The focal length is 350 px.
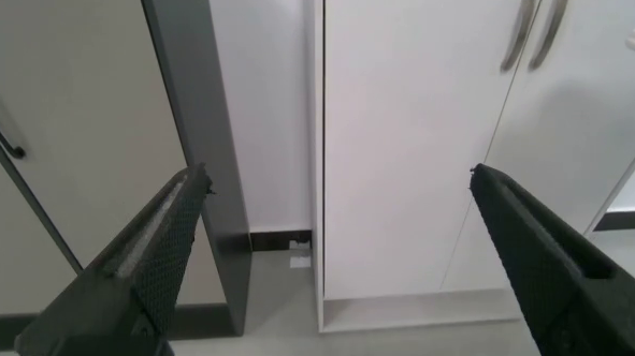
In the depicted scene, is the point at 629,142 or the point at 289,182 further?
the point at 289,182

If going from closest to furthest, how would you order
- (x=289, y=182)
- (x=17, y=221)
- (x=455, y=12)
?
(x=455, y=12) → (x=17, y=221) → (x=289, y=182)

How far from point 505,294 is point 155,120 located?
34.68 inches

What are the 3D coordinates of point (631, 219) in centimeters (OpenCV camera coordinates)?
(93.0, 12.3, 103.4)

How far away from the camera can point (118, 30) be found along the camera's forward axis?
41.0 cm

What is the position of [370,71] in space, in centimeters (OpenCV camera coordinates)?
(6.7, -13.7, 45.3)

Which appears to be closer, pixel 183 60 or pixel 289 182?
pixel 183 60

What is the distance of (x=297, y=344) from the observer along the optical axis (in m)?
0.801

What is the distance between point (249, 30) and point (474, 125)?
452mm

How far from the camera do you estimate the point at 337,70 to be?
0.449 m

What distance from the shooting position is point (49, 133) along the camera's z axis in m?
0.483

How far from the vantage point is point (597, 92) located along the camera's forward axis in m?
0.514

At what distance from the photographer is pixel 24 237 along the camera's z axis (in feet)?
1.993

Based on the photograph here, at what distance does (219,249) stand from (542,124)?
0.587 meters

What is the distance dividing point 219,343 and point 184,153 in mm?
515

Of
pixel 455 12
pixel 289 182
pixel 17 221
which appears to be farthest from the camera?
pixel 289 182

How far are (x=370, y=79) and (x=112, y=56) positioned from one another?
0.321 m

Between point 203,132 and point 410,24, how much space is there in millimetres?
367

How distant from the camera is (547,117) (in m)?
0.530

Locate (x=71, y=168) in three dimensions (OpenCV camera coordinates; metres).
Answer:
(-0.371, -0.014, 0.521)

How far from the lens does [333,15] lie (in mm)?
411

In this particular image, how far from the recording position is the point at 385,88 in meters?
0.469
